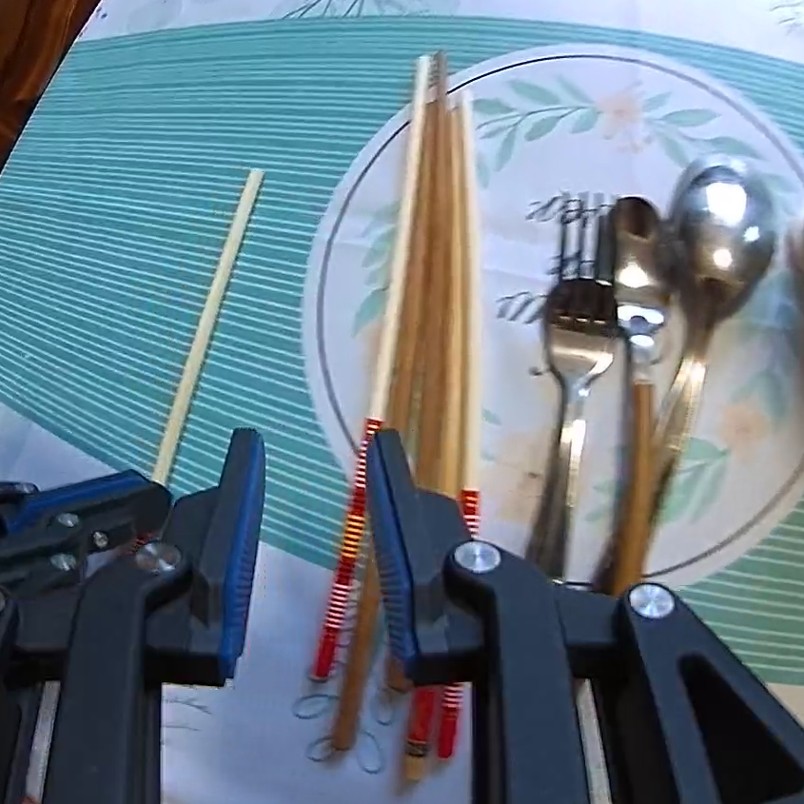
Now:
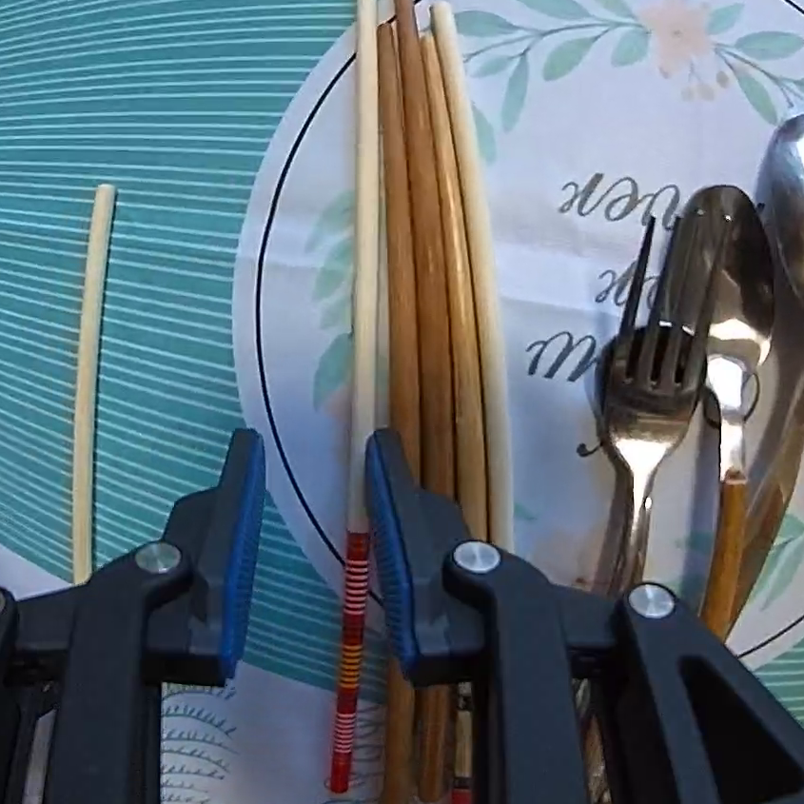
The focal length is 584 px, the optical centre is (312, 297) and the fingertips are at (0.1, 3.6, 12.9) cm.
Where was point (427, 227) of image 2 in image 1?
[440, 225]
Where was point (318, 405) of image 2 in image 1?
[355, 334]
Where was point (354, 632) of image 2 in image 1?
[355, 505]
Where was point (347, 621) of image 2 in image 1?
[354, 497]
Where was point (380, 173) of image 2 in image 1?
[415, 191]
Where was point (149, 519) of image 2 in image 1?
[226, 424]
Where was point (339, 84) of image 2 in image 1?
[397, 137]
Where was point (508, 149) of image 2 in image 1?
[497, 181]
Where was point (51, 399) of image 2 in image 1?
[159, 332]
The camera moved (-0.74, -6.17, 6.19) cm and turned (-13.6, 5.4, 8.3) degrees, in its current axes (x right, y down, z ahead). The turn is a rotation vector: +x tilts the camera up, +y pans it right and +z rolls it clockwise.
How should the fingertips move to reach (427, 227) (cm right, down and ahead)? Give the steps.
Match in image 1: (440, 225)
Lens distortion: small
With the camera's turn undone = (440, 225) rotated by (13.6, -5.4, -8.3) degrees = (367, 65)
Parallax in y = 65 - 227 = -162 px
Pixels from centre = 65 - 297 = -232 px
Depth = (focal length × move down - pixels from centre × move ahead) / parallax = (584 × (-6.17) - (-232) × 6.19) / (-162) = (-3603.28 - (-1436.08)) / (-162) = -2167.2 / (-162) = 13.4 cm
Right of the camera = (x - centre x) × depth / focal length = (427 - 312) × 13.4 / 584 = 2.6 cm
Down from the camera = (y - centre y) × depth / focal length = (227 - 297) × 13.4 / 584 = -1.6 cm
Offset = (right, down, depth) - fingertips = (2.6, -1.6, 13.4) - (0.1, 3.6, 12.9) = (2.5, -5.2, 0.5) cm
Would the fingertips close on that exact spot? no
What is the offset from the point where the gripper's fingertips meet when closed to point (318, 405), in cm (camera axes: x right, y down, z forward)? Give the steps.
Match in image 1: (355, 334)
Lens distortion: small
With the camera's turn undone = (355, 334) rotated by (13.6, -5.4, -8.3) degrees = (295, 192)
Parallax in y = 192 - 405 = -213 px
Pixels from centre = 192 - 297 = -105 px
Depth = (focal length × move down - pixels from centre × move ahead) / parallax = (584 × (-6.17) - (-105) × 6.19) / (-213) = (-3603.28 - (-649.95)) / (-213) = -2953.33 / (-213) = 13.9 cm
Right of the camera = (x - centre x) × depth / focal length = (318 - 312) × 13.9 / 584 = 0.1 cm
Down from the camera = (y - centre y) × depth / focal length = (405 - 297) × 13.9 / 584 = 2.6 cm
Offset = (right, down, depth) - fingertips = (0.1, 2.6, 13.9) - (0.1, 3.6, 12.9) = (0.0, -1.0, 1.0) cm
Would the fingertips close on that exact spot? maybe
